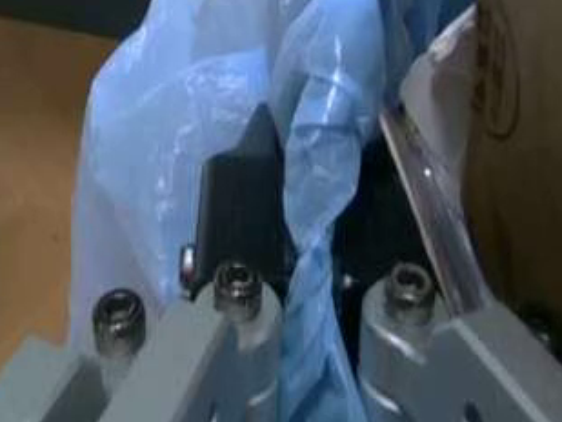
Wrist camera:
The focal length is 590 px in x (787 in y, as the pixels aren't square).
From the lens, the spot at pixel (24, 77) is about 43.3 inches away.
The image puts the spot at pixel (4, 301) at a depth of 36.5 inches.
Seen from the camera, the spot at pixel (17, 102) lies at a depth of 42.2 inches.
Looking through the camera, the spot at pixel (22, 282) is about 37.5 inches away.
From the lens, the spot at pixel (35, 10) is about 9.7 inches away.
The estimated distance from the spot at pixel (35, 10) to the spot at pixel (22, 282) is 31.0 inches.
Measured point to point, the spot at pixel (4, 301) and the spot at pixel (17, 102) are 11.9 inches apart.
